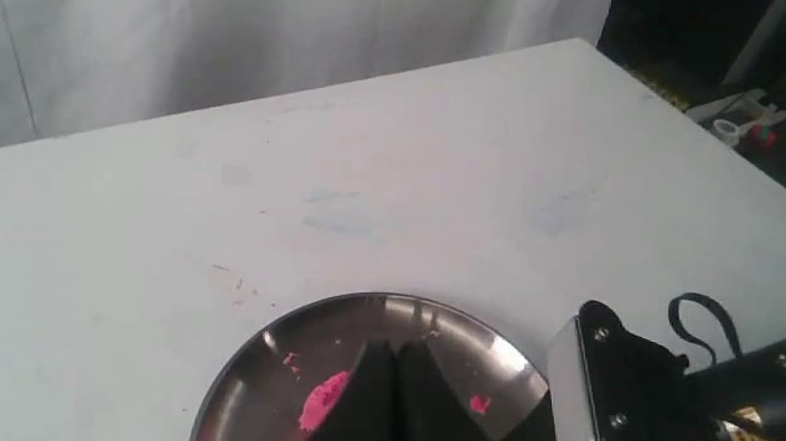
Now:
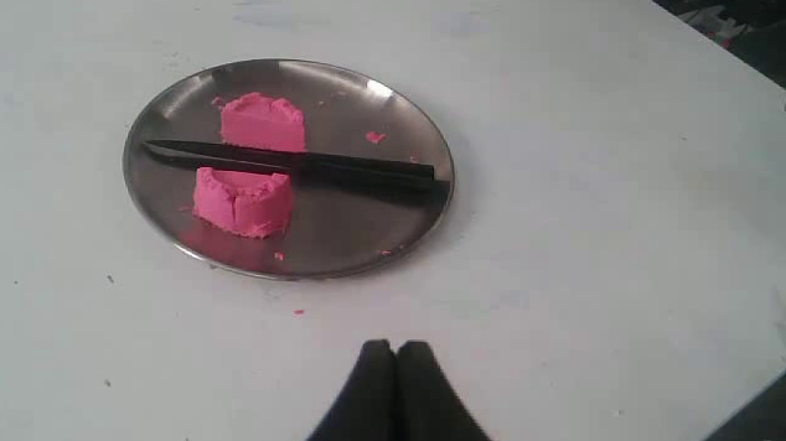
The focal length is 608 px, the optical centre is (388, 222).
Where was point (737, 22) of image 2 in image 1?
[778, 108]
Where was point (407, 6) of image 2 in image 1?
[491, 190]
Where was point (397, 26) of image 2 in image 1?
[484, 221]
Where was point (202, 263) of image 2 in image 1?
out of view
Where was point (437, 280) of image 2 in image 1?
out of view
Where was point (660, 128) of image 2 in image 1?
out of view
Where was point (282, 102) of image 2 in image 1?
hidden
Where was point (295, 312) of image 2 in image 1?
out of view
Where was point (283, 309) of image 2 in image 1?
out of view
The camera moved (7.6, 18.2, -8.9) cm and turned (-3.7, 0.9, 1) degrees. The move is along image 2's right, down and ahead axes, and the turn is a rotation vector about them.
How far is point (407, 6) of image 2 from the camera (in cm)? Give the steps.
In image 1: (491, 190)
Lens distortion: small
Without the rotation = (491, 190) rotated by (3.7, -0.9, -1) degrees = (481, 149)
Parallax in y = 149 − 6 = 143 px
Pixels from centre = 149 − 222 = -73 px
Depth = (focal length × move down − pixels from centre × move ahead) ÷ parallax = (608 × 18.2 − (-73) × (-8.9)) ÷ 143 = (11065.6 − 649.7) ÷ 143 = 10415.9 ÷ 143 = 72.8 cm
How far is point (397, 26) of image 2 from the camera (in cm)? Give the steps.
In image 1: (484, 221)
Lens distortion: small
Without the rotation = (484, 221) rotated by (3.7, -0.9, -1) degrees = (474, 180)
Parallax in y = 180 − 26 = 154 px
Pixels from centre = 180 − 222 = -42 px
Depth = (focal length × move down − pixels from centre × move ahead) ÷ parallax = (608 × 18.2 − (-42) × (-8.9)) ÷ 154 = (11065.6 − 373.8) ÷ 154 = 10691.8 ÷ 154 = 69.4 cm
